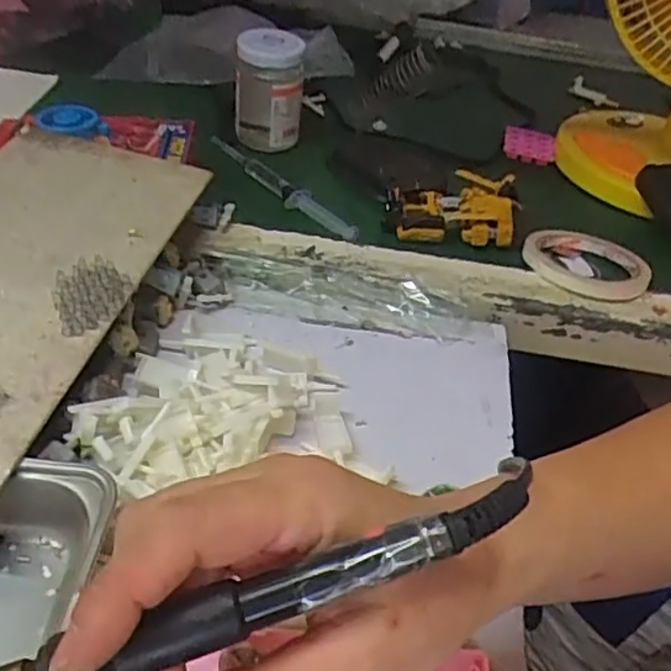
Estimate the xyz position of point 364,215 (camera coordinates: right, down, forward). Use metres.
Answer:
(0.025, -0.104, 0.603)

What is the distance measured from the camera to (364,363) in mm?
478

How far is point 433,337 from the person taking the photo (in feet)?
1.65

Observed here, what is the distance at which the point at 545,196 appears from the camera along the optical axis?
2.195 ft

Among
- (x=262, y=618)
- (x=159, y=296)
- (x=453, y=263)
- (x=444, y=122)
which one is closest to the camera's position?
(x=262, y=618)

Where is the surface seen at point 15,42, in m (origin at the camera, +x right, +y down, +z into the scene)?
(-0.363, -0.333, 0.795)

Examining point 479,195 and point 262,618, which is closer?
point 262,618

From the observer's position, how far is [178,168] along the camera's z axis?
516mm

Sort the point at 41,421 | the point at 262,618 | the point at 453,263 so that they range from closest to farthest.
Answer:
the point at 262,618
the point at 41,421
the point at 453,263

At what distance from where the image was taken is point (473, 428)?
44.0 centimetres

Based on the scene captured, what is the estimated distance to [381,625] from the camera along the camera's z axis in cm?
20.3

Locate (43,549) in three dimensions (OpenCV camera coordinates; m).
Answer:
(-0.146, 0.107, 0.352)

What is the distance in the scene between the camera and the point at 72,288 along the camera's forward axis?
41.4 centimetres

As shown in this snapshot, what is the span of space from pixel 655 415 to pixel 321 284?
10.03 inches

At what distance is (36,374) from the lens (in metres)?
0.38

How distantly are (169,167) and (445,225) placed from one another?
226 mm

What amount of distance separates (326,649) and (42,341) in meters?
0.27

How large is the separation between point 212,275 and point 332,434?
168 mm

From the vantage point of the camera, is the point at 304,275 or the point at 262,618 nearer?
the point at 262,618

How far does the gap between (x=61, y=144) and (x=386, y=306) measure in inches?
10.50

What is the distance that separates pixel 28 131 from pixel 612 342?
0.46 m

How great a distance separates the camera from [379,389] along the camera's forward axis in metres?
0.46
